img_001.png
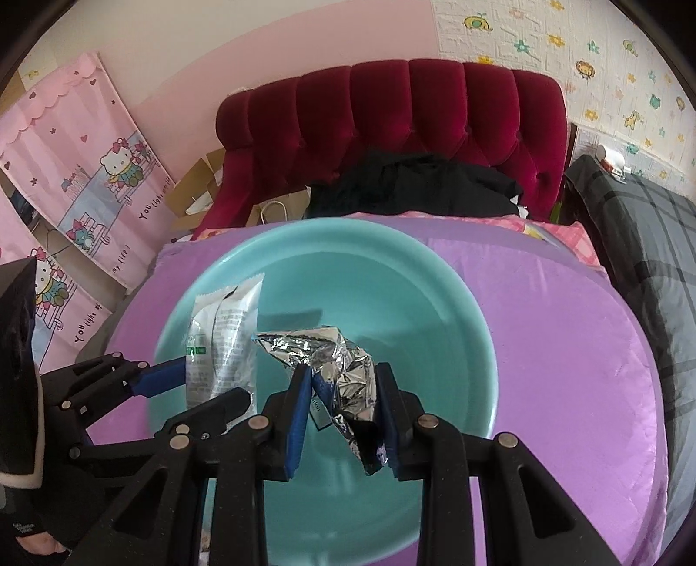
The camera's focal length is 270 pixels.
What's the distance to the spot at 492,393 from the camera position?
It's roughly 12.9 centimeters from the lens.

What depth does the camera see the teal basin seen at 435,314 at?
That's 18.9 centimeters.

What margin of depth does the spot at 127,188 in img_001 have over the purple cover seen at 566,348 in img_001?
68.7 centimeters farther.

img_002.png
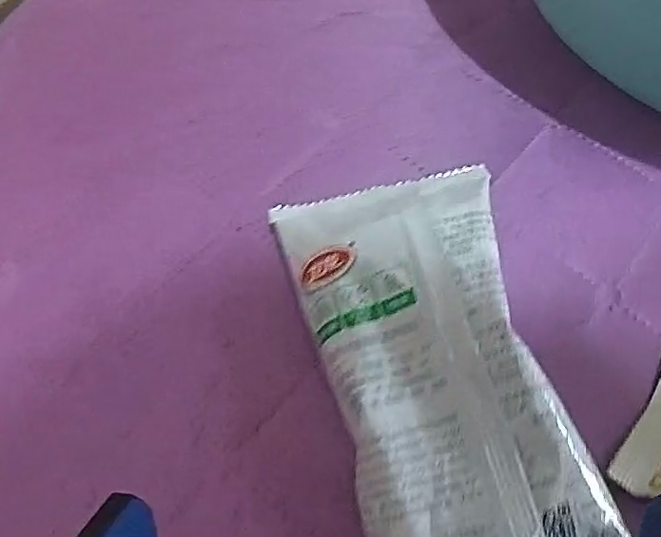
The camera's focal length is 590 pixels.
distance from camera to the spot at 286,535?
15.1 centimeters.

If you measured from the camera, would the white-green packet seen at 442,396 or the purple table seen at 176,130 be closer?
That would be the white-green packet.

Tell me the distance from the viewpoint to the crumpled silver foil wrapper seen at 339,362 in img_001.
About 11.9 centimeters from the camera.

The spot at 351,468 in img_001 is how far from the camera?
Roughly 20.3 centimeters from the viewpoint.

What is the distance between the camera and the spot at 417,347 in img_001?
I'd say 22.0 centimeters.

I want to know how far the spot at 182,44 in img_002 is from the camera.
26.7 centimeters from the camera.

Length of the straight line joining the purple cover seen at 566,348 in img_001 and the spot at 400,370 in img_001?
Straight line: 17.9 centimeters.

